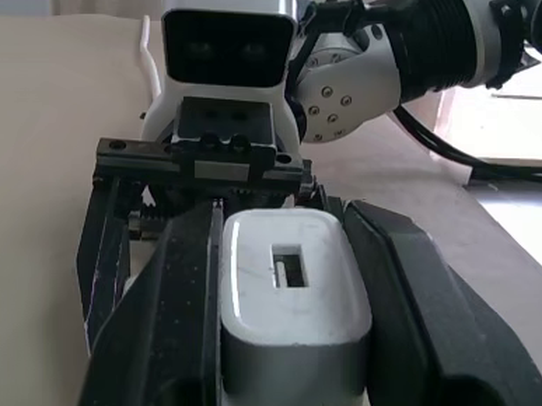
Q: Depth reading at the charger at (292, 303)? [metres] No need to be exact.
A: 0.08
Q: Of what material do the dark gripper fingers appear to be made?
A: Black plastic
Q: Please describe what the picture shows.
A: A robotic gripper with two black fingers holds a white USB charger, with a white and black robot arm and a plain beige surface visible behind it.
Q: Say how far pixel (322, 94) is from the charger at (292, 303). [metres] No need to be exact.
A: 0.22
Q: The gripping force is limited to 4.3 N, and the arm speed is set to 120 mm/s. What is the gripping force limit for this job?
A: 4.3 N
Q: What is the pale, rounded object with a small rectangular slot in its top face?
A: A USB power adapter
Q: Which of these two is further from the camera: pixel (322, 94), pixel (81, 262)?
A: pixel (322, 94)
